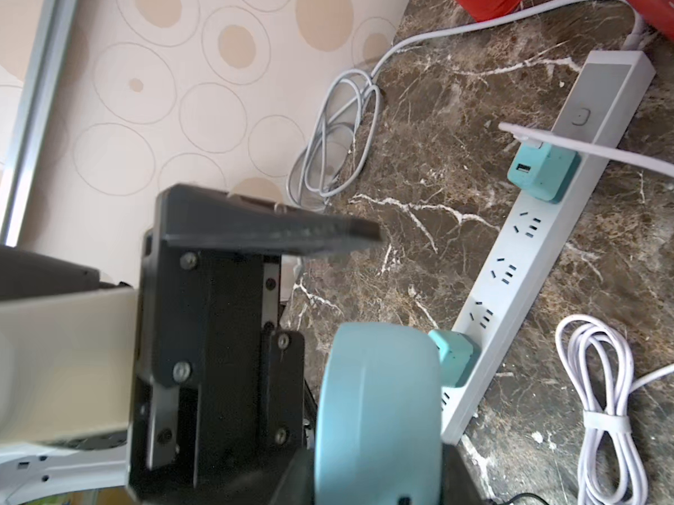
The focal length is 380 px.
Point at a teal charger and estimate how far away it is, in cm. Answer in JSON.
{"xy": [544, 166], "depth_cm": 27.6}
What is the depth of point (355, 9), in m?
0.657
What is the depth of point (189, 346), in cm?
14.6
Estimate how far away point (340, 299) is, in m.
0.584
